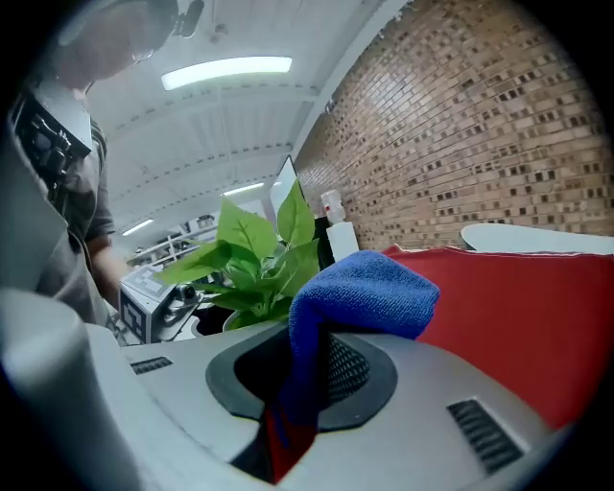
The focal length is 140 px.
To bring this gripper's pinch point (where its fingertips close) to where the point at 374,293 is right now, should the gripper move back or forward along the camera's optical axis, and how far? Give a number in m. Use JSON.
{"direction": "back", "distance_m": 0.022}

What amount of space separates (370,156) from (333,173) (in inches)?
31.81

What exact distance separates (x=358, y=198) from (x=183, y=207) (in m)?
5.588

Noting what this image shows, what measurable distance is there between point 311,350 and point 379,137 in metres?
1.855

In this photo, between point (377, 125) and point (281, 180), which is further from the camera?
point (281, 180)

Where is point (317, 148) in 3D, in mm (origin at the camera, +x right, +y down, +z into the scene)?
(246, -1744, 2333)

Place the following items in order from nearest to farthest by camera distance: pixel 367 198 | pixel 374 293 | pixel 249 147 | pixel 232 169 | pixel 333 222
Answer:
pixel 374 293 → pixel 367 198 → pixel 333 222 → pixel 249 147 → pixel 232 169

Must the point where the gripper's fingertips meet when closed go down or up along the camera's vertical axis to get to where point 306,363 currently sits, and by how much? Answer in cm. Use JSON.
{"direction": "down", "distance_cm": 3.6}

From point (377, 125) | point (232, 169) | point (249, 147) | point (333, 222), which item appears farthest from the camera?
point (232, 169)

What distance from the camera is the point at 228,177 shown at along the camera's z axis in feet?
12.961

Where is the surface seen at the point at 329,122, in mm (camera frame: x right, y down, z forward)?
(395, -1853, 1794)

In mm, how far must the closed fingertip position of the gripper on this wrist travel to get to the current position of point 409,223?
1653

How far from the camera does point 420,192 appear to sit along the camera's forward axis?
1082 mm

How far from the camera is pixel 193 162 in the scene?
2601mm

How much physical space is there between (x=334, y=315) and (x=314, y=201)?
320.8 centimetres

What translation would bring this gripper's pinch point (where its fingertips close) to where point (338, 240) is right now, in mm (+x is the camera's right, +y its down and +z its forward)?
(502, -114, 1926)

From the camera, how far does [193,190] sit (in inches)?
146.12

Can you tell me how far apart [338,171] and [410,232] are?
1387mm

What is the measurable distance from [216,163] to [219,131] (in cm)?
93.4

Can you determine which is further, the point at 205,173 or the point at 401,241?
the point at 205,173

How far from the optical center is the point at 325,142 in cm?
205.9

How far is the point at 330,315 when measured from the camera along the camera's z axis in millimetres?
90

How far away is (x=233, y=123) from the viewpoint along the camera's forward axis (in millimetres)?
2050

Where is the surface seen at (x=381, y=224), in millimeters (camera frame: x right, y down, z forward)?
(966, -244, 1663)

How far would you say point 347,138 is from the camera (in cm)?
163.6

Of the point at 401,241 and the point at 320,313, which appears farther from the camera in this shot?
the point at 401,241

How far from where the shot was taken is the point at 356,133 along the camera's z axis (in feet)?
4.851
